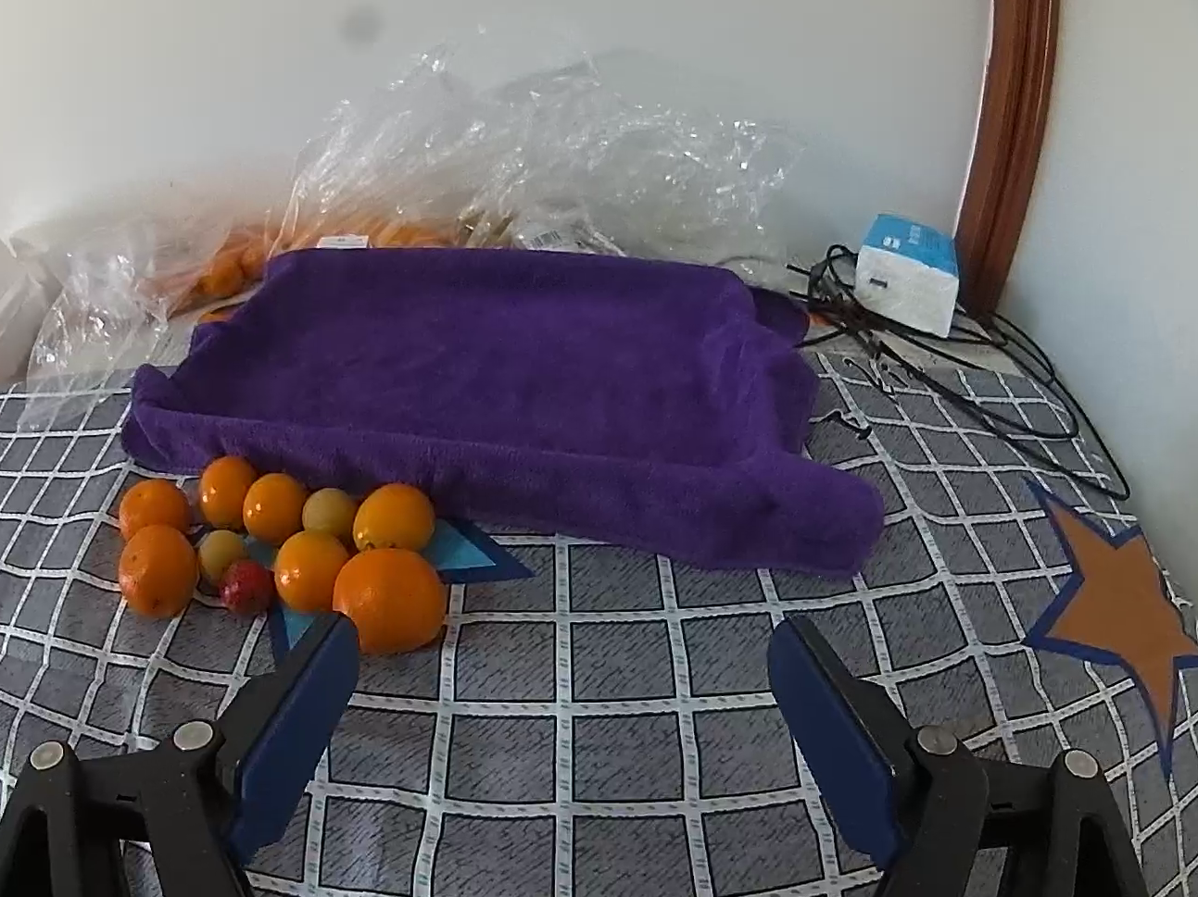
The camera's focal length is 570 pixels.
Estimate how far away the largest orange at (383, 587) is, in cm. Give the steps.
Real size ≈ 4.0 cm
Opposite edges: (360, 553), (421, 645)
Apparent size = √((421 − 360)² + (645 − 553)²) = 110 px
Depth = focal length × real size / apparent size = 570 × 4.0 / 110 = 20.7 cm
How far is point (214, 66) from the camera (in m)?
0.380
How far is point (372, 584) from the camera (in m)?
0.190
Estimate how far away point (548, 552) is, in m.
0.242
